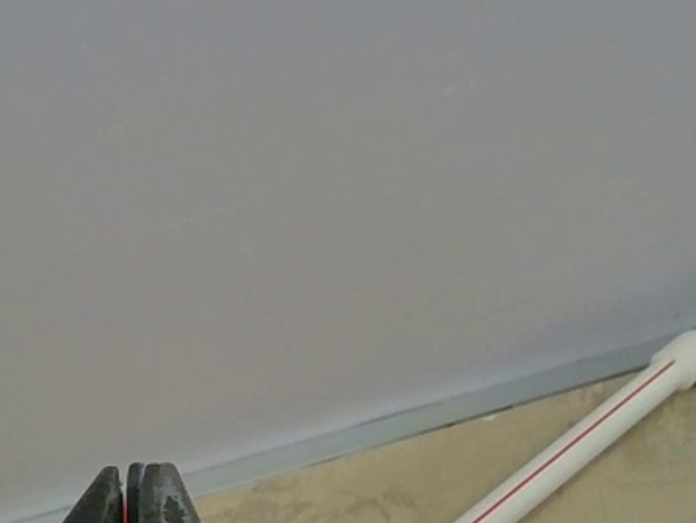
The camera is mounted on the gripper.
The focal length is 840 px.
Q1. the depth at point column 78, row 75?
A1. Depth: 15.7 inches.

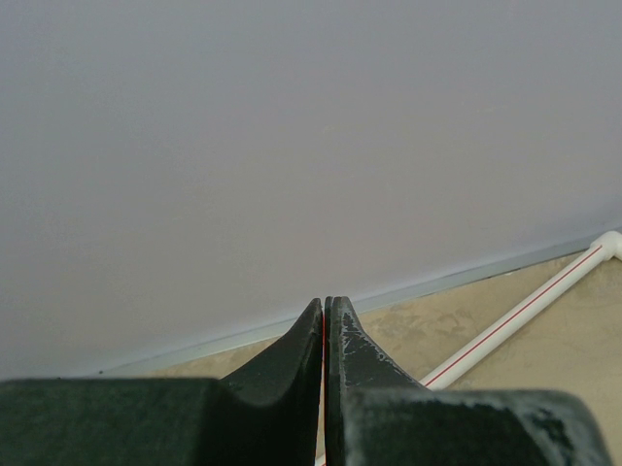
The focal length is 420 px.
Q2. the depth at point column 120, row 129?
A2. Depth: 15.7 inches.

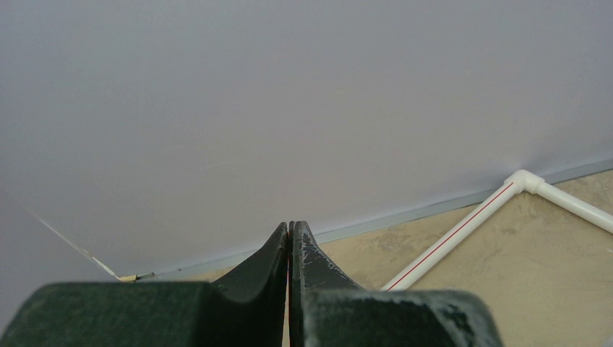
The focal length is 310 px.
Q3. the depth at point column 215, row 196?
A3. Depth: 20.1 inches.

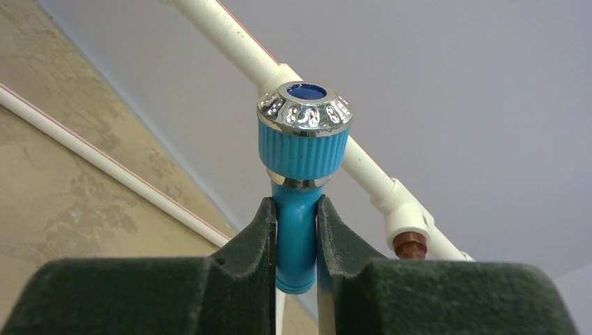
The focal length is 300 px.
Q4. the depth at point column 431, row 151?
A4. Depth: 21.2 inches.

